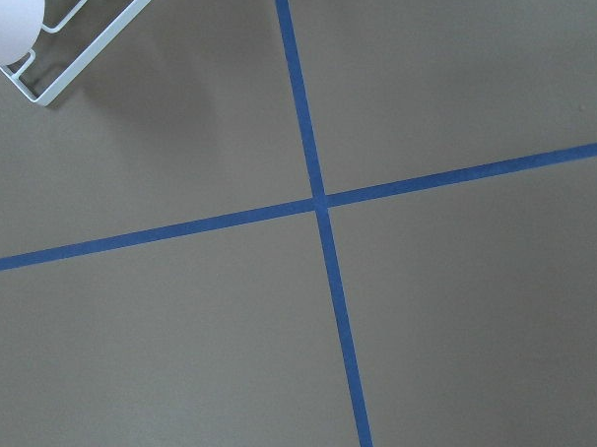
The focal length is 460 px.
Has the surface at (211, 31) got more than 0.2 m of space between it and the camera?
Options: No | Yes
Yes
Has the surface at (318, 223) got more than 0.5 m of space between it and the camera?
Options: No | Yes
No
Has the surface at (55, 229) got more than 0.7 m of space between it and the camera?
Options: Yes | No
No
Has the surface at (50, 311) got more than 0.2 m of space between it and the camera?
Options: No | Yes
Yes
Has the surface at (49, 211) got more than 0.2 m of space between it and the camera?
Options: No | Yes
Yes
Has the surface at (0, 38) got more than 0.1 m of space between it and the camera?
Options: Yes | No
Yes
